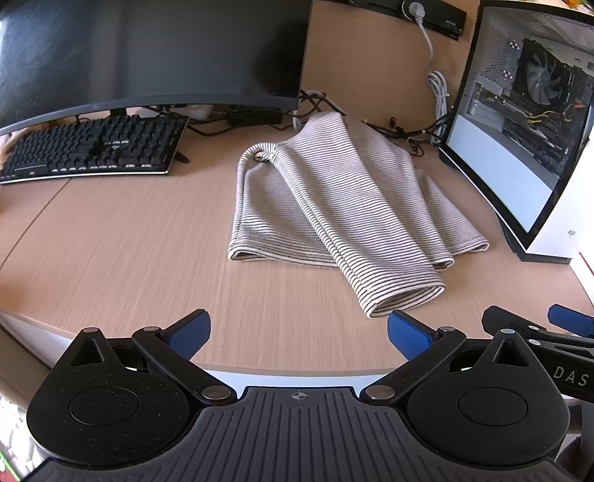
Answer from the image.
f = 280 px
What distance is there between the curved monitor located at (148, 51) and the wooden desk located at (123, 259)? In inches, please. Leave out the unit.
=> 12.9
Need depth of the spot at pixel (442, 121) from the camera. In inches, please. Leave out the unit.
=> 22.9
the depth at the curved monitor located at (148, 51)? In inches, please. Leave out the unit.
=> 12.1
